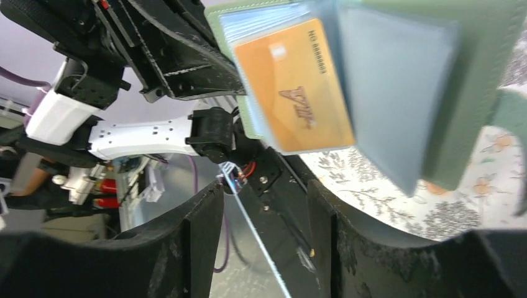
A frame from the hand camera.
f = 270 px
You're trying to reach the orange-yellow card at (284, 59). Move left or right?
Horizontally, the orange-yellow card at (284, 59) is offset from the gripper to the right.
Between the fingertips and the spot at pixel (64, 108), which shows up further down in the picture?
The fingertips are further down in the picture.
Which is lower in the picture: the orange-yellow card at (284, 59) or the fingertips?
In the picture, the fingertips appear lower than the orange-yellow card at (284, 59).
